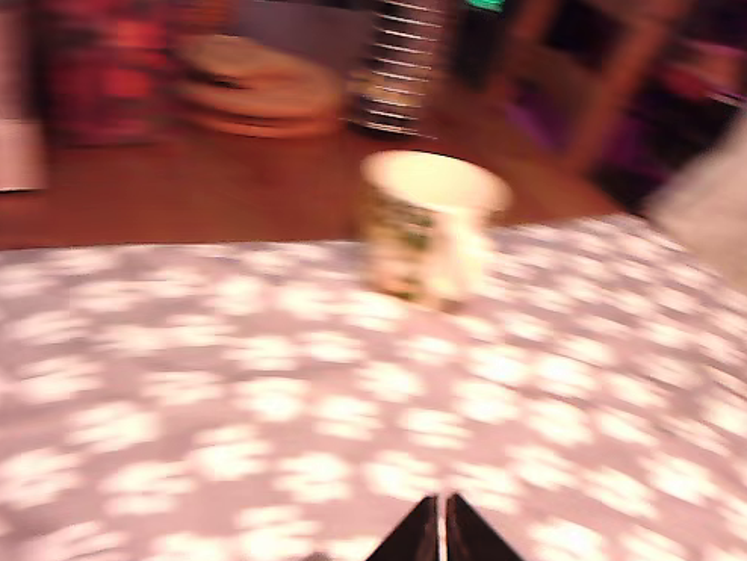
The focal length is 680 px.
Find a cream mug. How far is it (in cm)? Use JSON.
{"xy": [413, 223], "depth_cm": 42.2}
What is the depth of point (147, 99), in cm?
55.8
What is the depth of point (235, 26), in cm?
87.8
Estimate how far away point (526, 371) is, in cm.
42.5
